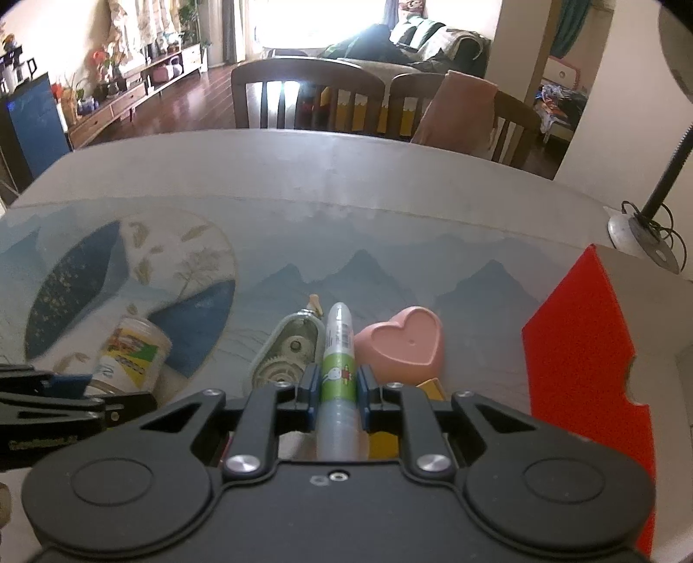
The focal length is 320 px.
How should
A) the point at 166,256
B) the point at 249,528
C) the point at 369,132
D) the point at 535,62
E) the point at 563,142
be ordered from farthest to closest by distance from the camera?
the point at 563,142
the point at 535,62
the point at 369,132
the point at 166,256
the point at 249,528

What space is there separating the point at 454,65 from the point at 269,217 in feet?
5.373

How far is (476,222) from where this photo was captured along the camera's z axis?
1.075ft

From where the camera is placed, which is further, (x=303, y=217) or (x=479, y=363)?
(x=303, y=217)

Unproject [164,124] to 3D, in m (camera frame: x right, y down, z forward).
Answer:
(-1.535, -1.520, 2.250)

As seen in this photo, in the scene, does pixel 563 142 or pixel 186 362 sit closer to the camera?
pixel 186 362

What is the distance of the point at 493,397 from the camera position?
205 mm

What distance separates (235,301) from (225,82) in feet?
12.199

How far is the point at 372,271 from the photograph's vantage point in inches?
10.71

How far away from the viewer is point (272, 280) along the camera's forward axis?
260mm

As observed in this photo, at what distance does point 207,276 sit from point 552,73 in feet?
13.920

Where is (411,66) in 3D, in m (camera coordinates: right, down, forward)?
(0.377, -1.197, 1.340)

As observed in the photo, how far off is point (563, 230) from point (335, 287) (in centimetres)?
31.7

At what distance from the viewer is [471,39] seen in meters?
1.188

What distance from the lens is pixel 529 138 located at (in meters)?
0.703

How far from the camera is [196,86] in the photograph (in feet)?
9.268

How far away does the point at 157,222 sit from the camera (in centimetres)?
29.7

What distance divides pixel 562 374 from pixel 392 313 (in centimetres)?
13.5

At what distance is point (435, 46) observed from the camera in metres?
1.385

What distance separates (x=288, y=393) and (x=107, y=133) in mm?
3011

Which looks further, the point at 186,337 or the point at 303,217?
the point at 303,217

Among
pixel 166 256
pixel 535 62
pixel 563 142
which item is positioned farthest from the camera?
pixel 563 142

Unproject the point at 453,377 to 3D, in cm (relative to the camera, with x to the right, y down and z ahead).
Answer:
(8.2, 5.7, 21.6)
